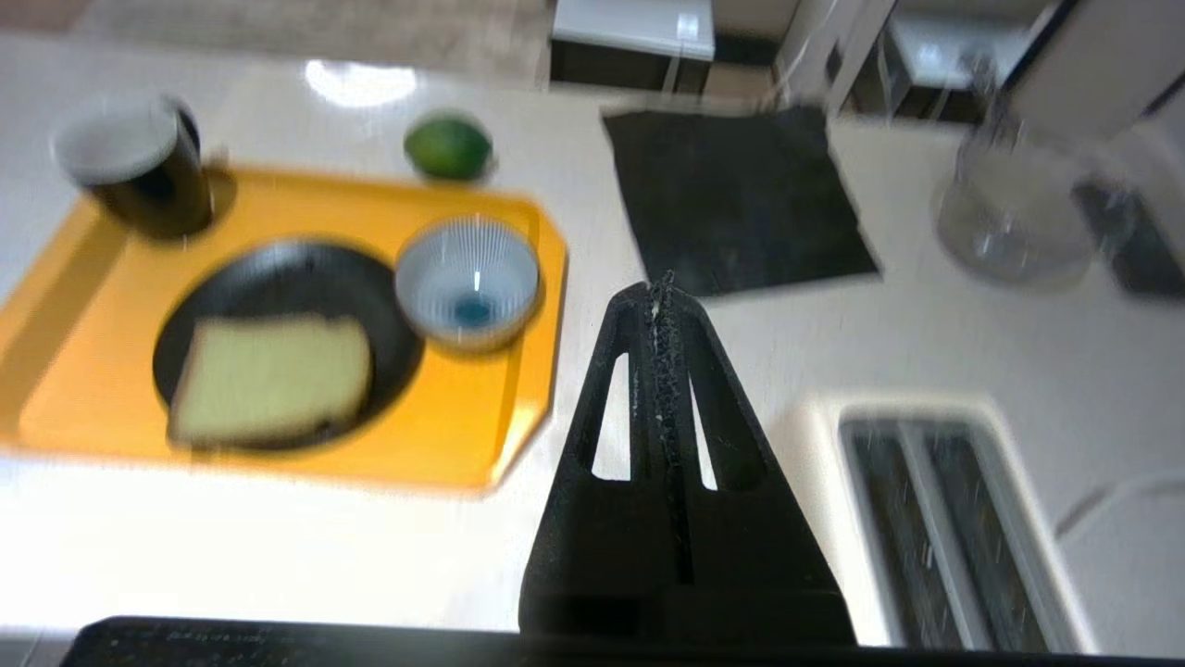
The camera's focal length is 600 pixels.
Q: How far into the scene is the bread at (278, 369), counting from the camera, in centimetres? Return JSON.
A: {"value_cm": 45.3}
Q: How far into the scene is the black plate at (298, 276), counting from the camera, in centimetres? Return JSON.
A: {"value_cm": 51.4}
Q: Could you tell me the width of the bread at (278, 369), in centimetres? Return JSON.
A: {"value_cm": 13.6}
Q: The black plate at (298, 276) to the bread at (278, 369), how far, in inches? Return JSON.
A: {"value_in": 3.9}
